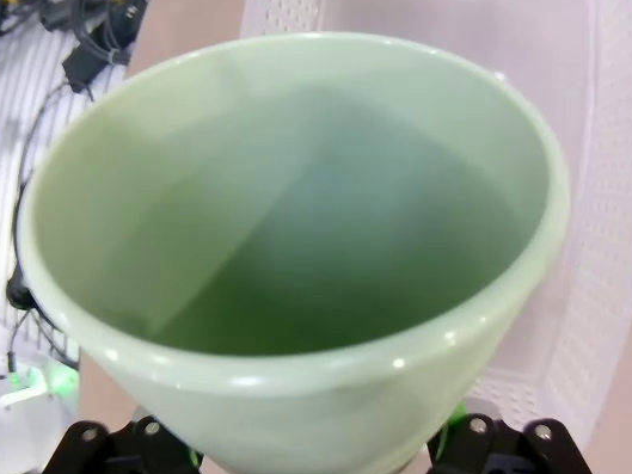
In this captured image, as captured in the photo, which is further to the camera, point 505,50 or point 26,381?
point 26,381

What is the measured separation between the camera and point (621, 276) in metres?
0.24

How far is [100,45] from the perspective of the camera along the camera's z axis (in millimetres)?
462

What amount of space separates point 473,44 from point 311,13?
0.372 feet

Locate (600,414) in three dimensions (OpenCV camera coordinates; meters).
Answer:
(0.200, 0.125, 0.241)

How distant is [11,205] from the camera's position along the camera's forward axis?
544 mm

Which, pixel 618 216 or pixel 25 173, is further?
pixel 25 173

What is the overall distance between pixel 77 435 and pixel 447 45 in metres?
0.29

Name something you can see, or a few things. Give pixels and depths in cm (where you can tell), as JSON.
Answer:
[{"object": "basket", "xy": [618, 176], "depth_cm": 23.6}, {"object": "cup", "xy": [288, 246]}]

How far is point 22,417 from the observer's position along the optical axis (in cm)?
45.8

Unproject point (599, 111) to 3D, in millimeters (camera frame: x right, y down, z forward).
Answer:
(188, -84, 238)

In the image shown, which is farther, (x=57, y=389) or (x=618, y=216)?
(x=57, y=389)

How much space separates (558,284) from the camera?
0.25 metres

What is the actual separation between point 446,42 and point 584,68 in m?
0.10

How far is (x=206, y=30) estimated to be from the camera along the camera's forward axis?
0.30 m

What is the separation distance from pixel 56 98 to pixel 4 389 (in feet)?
1.36

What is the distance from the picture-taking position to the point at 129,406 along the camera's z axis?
1.083 feet

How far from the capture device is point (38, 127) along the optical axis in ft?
1.72
